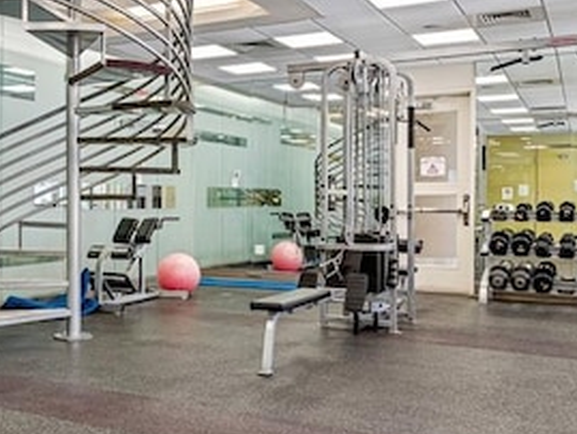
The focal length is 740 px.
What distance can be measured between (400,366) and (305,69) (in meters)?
2.94

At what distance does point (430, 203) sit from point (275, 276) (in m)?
2.28

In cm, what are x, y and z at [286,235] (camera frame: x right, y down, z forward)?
(-8, 31, 1277)

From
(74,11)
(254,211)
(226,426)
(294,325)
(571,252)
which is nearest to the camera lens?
(226,426)

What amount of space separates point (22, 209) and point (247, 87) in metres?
4.97

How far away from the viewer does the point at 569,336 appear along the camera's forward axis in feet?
21.7

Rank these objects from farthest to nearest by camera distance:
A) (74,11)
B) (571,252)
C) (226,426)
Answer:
(571,252) > (74,11) > (226,426)

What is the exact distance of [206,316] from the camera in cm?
698

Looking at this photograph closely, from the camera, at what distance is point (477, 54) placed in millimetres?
8333

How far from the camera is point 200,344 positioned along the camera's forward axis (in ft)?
18.4

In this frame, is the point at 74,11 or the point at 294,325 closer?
the point at 74,11

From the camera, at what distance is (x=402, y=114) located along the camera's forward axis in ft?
24.4

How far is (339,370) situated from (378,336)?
134cm

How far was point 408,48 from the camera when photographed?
848 centimetres

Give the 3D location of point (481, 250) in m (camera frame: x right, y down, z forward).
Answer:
(2.16, 0.38, 9.05)

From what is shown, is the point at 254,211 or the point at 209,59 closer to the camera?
the point at 209,59

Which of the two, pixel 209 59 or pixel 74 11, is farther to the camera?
pixel 209 59

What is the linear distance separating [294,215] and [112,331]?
618 cm

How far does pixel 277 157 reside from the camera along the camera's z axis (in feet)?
42.5

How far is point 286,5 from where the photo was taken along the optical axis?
662 centimetres

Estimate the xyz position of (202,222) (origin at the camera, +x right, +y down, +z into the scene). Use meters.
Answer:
(-1.27, 0.08, 10.65)

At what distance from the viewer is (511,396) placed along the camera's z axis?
14.6 feet

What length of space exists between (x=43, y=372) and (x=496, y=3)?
192 inches
